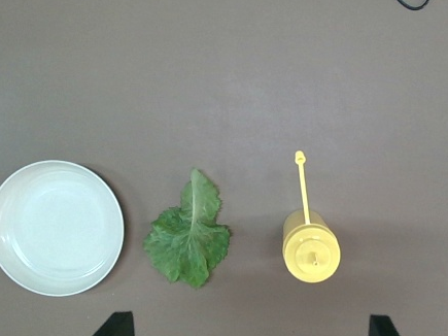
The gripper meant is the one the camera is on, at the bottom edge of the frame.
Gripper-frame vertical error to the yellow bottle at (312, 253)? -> down: 4.7 cm
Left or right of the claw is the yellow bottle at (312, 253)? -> right
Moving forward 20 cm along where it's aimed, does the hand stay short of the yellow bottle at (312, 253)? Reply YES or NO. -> YES
